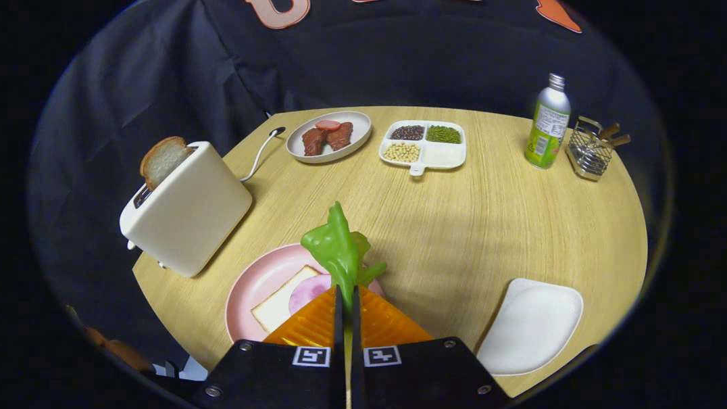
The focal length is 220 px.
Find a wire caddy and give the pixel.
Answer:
(591, 150)

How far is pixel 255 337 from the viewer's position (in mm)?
205

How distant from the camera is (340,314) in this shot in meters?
0.11

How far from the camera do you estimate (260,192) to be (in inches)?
16.99

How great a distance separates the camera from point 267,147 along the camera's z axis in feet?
1.88

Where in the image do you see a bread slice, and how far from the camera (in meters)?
(283,305), 0.215 meters

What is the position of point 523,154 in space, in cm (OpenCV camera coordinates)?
(31.2, -10.6, 33.5)

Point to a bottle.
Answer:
[548, 123]

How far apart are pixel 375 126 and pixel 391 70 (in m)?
0.27

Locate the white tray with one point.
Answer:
(532, 326)

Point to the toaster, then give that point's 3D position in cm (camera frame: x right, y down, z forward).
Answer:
(187, 209), at (-26.6, 1.2, 26.0)

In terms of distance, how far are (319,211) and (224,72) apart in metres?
1.00

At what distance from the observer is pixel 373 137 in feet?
1.58

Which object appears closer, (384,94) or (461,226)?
(461,226)

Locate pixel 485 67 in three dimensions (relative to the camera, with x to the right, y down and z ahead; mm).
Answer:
(339, -415, 415)

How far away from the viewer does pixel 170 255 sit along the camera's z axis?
241 millimetres

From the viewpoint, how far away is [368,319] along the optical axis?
101 millimetres

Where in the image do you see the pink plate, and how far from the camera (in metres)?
(251, 284), 0.260 metres

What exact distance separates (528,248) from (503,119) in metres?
0.39

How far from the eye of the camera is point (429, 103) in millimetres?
612

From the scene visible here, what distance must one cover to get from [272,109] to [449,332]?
47.47 inches

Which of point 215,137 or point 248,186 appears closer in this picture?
point 248,186

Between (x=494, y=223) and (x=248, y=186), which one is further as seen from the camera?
(x=248, y=186)
